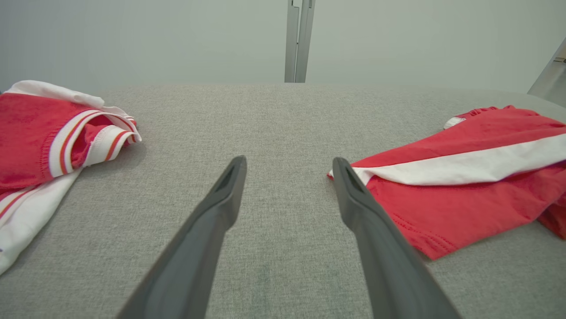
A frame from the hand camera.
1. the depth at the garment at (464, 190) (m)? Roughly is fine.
0.20 m
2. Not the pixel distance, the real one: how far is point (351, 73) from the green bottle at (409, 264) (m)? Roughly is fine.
I can't answer that: there isn't a green bottle in the photo.
